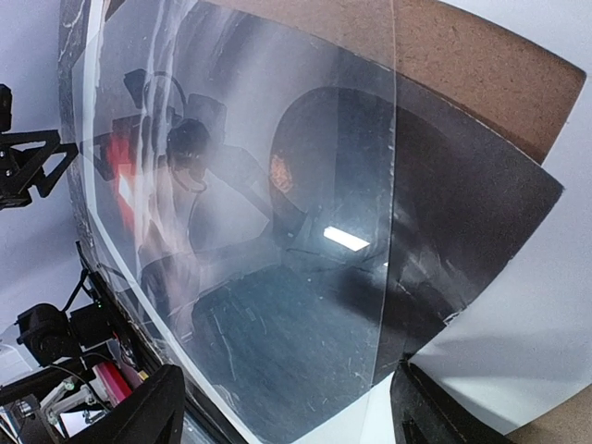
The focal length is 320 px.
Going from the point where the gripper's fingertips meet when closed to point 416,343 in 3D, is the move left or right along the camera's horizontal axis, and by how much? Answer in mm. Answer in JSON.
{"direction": "right", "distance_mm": 40}

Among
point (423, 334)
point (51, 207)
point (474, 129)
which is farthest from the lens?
point (51, 207)

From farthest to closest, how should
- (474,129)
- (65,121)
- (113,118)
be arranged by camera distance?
(65,121)
(113,118)
(474,129)

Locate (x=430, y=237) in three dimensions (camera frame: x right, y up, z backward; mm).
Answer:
(38, -4, -78)

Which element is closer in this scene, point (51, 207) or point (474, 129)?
point (474, 129)

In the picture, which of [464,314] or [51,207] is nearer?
[464,314]

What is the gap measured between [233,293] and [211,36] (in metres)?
0.12

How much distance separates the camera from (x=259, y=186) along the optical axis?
0.12 m

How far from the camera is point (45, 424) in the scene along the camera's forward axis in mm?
720

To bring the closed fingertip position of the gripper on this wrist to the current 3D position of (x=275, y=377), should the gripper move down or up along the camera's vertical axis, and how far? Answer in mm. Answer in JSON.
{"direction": "down", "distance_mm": 27}

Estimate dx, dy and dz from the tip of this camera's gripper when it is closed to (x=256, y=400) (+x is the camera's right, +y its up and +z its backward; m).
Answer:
(-0.019, -0.055, -0.078)

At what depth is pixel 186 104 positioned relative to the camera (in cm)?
13.6

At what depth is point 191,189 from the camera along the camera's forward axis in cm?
15.2

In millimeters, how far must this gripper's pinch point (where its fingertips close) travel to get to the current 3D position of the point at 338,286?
36

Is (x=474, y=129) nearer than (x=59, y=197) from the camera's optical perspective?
Yes

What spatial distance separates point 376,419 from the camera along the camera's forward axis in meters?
0.11

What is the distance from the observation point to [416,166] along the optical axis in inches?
2.97

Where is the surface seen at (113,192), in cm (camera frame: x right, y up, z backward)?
(-15.4, 2.6, -25.0)

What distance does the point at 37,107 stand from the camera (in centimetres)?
40.4

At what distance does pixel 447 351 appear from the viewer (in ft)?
0.27

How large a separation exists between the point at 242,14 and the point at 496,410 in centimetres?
16.0

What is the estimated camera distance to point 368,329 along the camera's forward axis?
0.10 meters

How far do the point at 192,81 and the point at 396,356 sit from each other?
0.451 feet

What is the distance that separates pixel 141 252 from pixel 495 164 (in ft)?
0.78

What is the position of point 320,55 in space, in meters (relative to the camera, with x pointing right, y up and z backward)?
(0.010, 0.049, -0.084)

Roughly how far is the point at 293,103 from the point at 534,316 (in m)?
0.09

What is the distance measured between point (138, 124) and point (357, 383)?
0.19 metres
